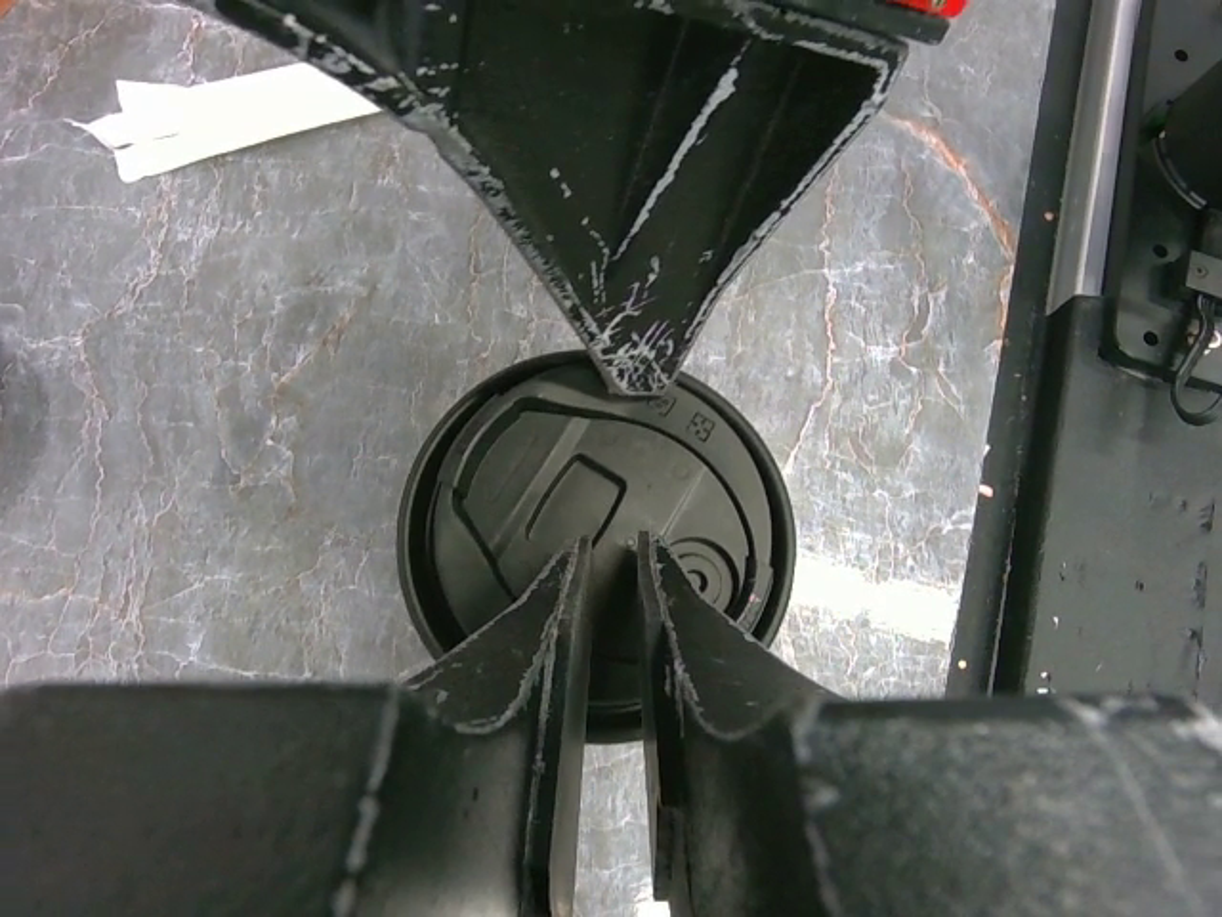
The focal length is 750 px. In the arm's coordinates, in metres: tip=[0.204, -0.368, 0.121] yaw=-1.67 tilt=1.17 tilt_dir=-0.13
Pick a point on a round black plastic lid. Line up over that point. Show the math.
Round black plastic lid: pixel (541, 463)
Going straight down, the gripper lands at: (613, 555)
Offset right in the picture ≈ -0.015 m
Offset up in the picture ≈ 0.020 m
Picture right, in the arm's axes = (cos(yaw), sin(yaw)) = (cos(-1.67), sin(-1.67)) = (-0.099, -0.995)
Picture up, in the arm's axes = (-sin(yaw), cos(yaw)) = (0.995, -0.099)
Move = offset right × picture right + offset up × picture up = -0.015 × (-0.099, -0.995) + 0.020 × (0.995, -0.099) = (0.021, 0.013) m
Goal = tip + move = (0.204, -0.368) + (0.021, 0.013) = (0.225, -0.355) m
Distance to move = √(0.021² + 0.013²) = 0.025 m
Lined up before the move (within 0.02 m)? 0.025 ≥ 0.02, so no
